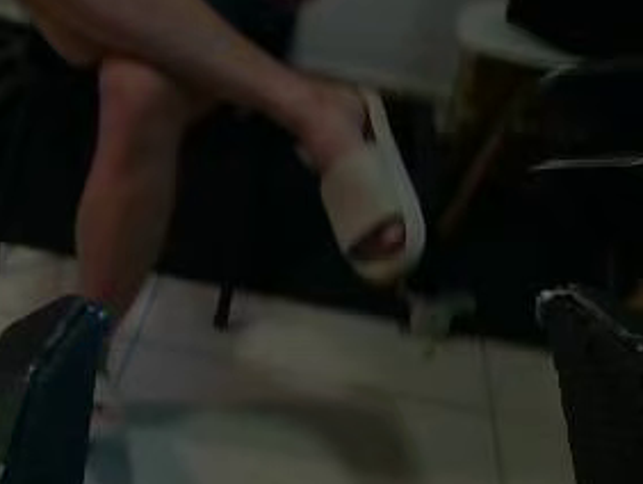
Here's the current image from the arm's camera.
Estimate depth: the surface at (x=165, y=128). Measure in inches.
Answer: About 40.9 in.
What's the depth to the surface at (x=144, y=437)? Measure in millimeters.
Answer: About 1215 mm.
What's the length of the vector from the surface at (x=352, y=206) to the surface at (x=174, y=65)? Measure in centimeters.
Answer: About 24.9 cm.
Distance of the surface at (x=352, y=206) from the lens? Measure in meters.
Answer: About 0.990 m.
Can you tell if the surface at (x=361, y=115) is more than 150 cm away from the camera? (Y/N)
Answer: N.
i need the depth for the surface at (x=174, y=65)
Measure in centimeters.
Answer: About 100.5 cm.
